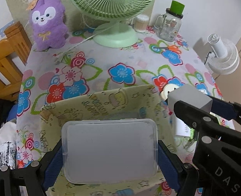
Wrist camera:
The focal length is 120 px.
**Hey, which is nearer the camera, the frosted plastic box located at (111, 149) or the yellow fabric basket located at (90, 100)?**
the frosted plastic box

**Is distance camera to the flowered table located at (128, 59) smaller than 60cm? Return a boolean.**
true

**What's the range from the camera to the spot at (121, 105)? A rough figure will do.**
approximately 22cm

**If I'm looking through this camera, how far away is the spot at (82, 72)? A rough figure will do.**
approximately 32cm

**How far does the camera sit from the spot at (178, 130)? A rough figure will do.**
approximately 24cm

